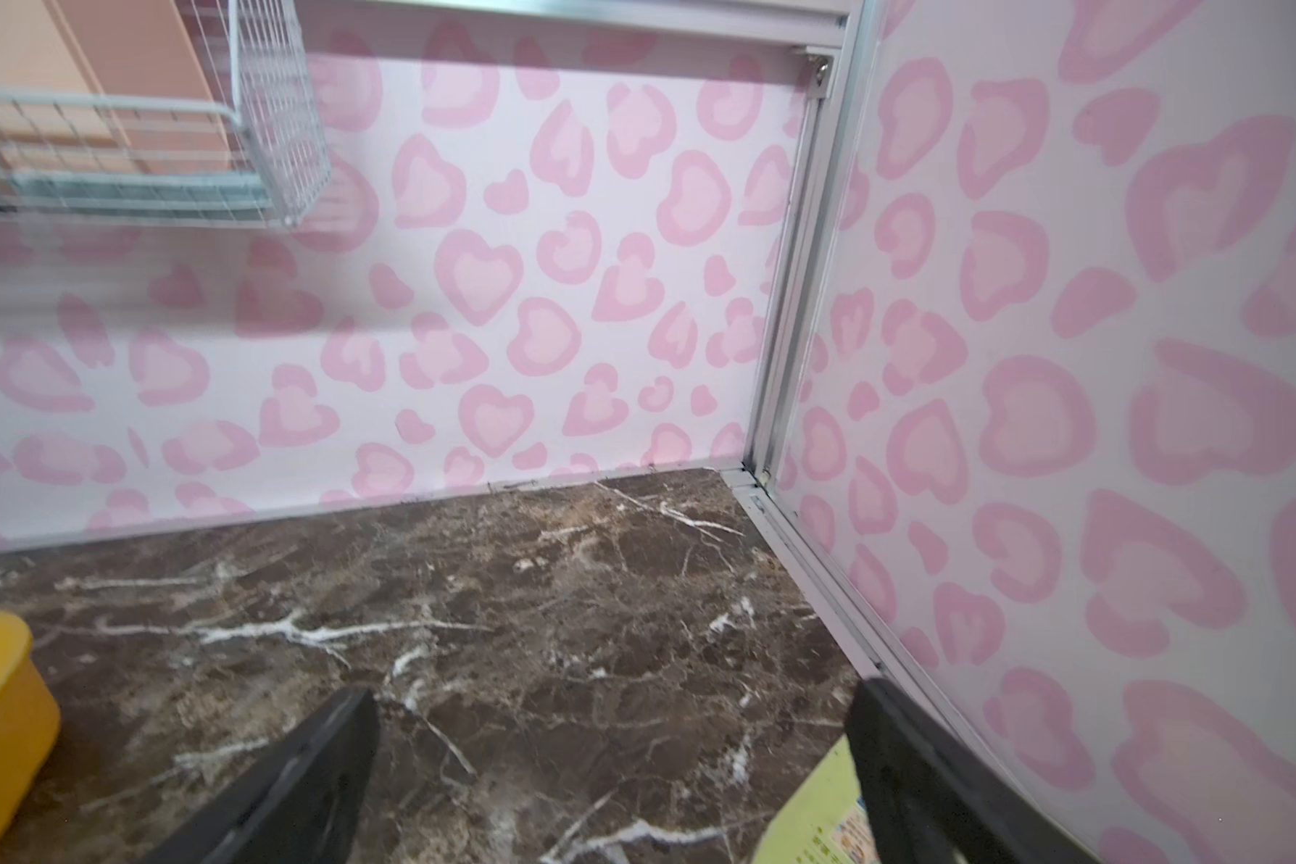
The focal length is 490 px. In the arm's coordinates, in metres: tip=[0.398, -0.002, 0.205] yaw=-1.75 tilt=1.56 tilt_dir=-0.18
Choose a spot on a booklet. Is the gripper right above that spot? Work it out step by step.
Booklet: at (840, 828)
Spot straight below the gripper: below the picture
Offset right in the picture ≈ 0.122 m
Offset up in the picture ≈ 0.076 m
Picture right, in the arm's axes = (cos(yaw), sin(yaw)) = (cos(-1.75), sin(-1.75)) = (-0.178, -0.984)
Picture up, in the arm's axes = (-sin(yaw), cos(yaw)) = (0.984, -0.178)
Move = offset right * picture right + offset up * picture up = 0.122 * (-0.178, -0.984) + 0.076 * (0.984, -0.178) = (0.053, -0.134) m
Target = tip + move = (0.398, -0.002) + (0.053, -0.134) = (0.451, -0.136) m
Length of the move = sqrt(0.053^2 + (-0.134)^2) = 0.144 m
Lined up (within 0.02 m)? 0.144 >= 0.02, so no
